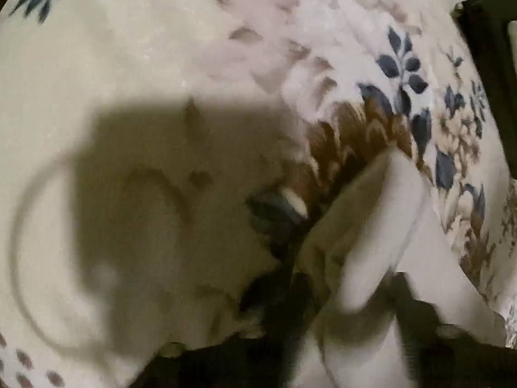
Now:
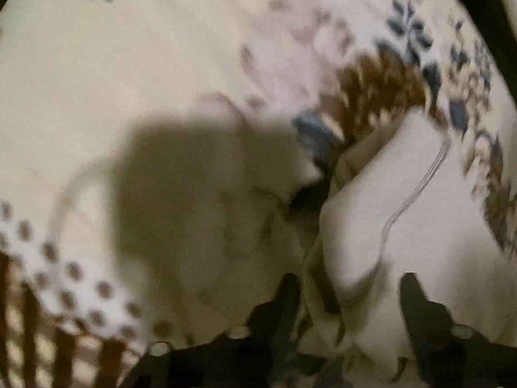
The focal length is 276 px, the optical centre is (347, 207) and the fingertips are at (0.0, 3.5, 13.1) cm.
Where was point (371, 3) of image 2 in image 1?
[363, 34]
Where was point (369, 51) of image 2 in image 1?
[351, 103]
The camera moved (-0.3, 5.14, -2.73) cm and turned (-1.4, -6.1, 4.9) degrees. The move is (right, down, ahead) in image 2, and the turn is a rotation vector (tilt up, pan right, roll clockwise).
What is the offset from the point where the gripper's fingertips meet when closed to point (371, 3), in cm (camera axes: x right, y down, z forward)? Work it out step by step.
Match in image 1: (363, 34)
Lens distortion: too large to triangulate
Depth ≈ 20.6 cm
Right of the camera ≈ 2.2 cm
Down from the camera ≈ -19.1 cm
From the fingertips = (right, down, depth) - fingertips = (2.2, -19.1, 20.6) - (0.0, 3.5, 13.1) = (2.2, -22.6, 7.5) cm
Would closing now pinch that exact spot? no
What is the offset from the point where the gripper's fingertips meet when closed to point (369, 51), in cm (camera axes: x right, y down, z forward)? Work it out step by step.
Match in image 1: (351, 103)
Lens distortion: too large to triangulate
Depth ≈ 20.5 cm
Right of the camera ≈ 1.8 cm
Down from the camera ≈ -13.0 cm
From the fingertips = (right, down, depth) - fingertips = (1.8, -13.0, 20.5) - (0.0, 3.5, 13.1) = (1.8, -16.5, 7.4) cm
Would closing now pinch that exact spot? no
